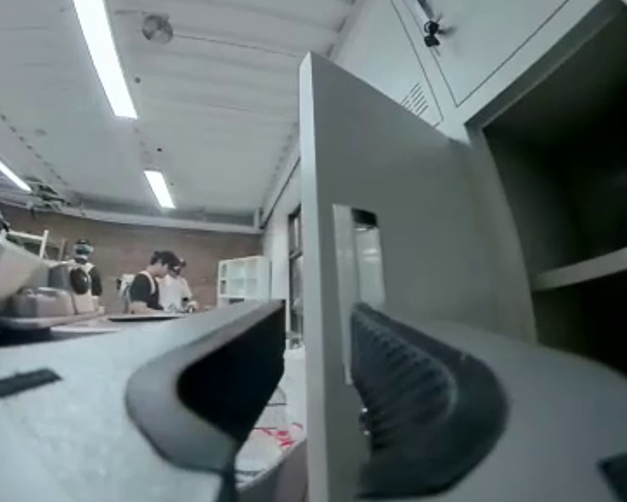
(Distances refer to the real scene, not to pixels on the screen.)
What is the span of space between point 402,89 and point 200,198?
436.9cm

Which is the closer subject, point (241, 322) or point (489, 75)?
point (241, 322)

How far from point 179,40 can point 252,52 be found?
56.7 cm

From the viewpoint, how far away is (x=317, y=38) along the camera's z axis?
4.815 feet

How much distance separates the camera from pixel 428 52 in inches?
12.97

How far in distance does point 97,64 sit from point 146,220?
3.572 meters

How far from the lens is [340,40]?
143.4 cm

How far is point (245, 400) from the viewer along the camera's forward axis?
91 millimetres

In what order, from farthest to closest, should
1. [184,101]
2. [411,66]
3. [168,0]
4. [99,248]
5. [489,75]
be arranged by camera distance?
1. [99,248]
2. [184,101]
3. [168,0]
4. [411,66]
5. [489,75]

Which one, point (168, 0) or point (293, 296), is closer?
point (168, 0)

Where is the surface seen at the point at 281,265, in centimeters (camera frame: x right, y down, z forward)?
(-50.4, 23.8, 421.0)

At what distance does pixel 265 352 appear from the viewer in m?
0.103

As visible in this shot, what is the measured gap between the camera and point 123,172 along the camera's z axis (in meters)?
3.249

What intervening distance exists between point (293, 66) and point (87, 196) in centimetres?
479.0

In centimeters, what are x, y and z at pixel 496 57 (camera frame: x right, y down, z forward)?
(23.1, -22.2, 22.2)

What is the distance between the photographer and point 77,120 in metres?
2.057

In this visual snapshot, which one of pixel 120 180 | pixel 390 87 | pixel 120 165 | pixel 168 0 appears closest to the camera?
pixel 390 87

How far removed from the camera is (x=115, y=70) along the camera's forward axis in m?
1.199

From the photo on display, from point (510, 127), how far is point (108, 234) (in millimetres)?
5606

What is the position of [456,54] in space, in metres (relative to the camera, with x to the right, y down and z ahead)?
(0.214, -0.273, 0.279)

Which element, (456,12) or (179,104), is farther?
(179,104)

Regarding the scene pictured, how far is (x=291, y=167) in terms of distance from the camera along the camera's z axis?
9.892 ft

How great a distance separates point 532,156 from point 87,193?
582.1 centimetres
